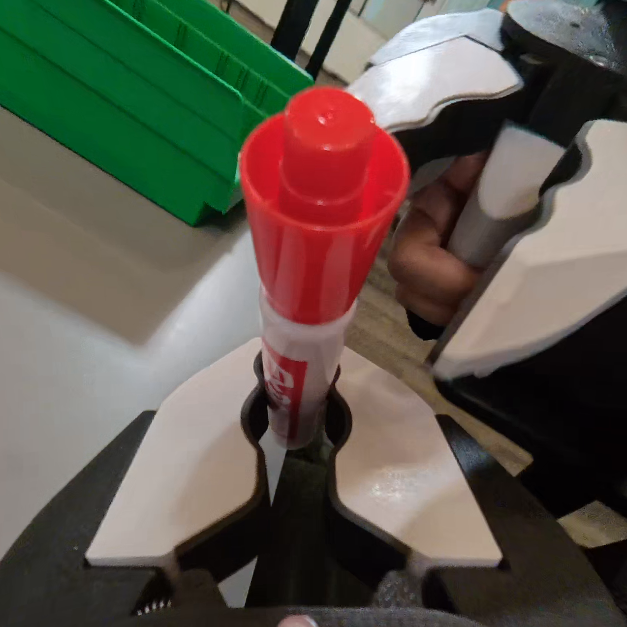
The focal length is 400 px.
Input: how far past the surface at (472, 68) is the surface at (568, 498), depth-wise
(in inches) Return JSON.
Output: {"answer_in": 8.4}
Input: What depth would a depth sensor at the camera report for the surface at (414, 239) (inches)? Return JSON.
Output: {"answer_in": 6.6}
Input: From the camera, how far is the surface at (300, 55) (inches)? Return JSON.
Output: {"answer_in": 176.3}
Input: Measure the straight-line distance from the surface at (414, 239) to the surface at (300, 55). (in inches) Return JSON.
Output: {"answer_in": 197.0}
Input: how far away is the surface at (151, 489) from the camera in this shot
(in inches) Return JSON.
Output: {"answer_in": 2.7}
Input: Which one is more distant from the lens: the surface at (31, 213) or the surface at (427, 276)? Return JSON.
Output: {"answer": "surface at (31, 213)"}
Input: If you stretched a string from the surface at (427, 276) straight to the surface at (31, 213), how long would it be (inches)? Return JSON.
Output: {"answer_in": 9.1}
